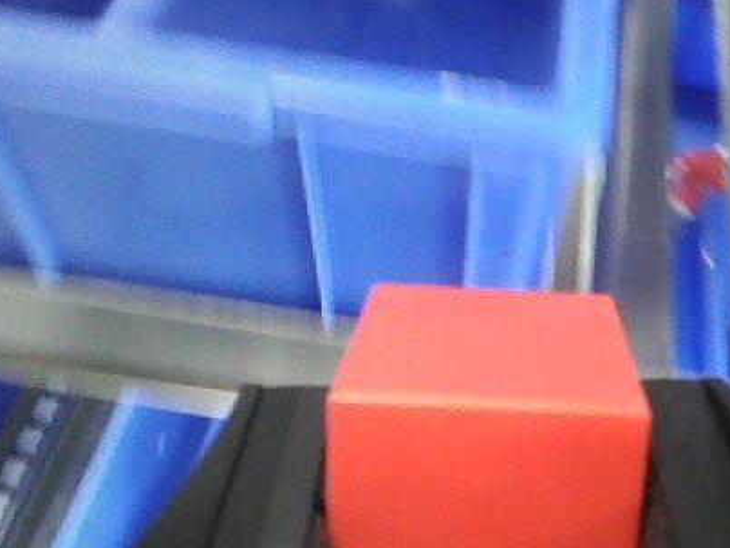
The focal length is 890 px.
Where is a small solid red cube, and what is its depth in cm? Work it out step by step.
Position in the image: (492, 418)
Endpoints: (329, 474), (644, 474)
Size in pixels = 644 - 329 = 315 px
Actual size ~ 3.3 cm
Depth = focal length * actual size / size in pixels = 890 * 3.3 / 315 = 9.3 cm
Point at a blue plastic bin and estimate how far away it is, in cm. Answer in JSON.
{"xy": [364, 8], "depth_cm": 60.5}
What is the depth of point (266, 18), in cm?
59.3
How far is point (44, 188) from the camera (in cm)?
36.9
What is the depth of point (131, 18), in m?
0.58
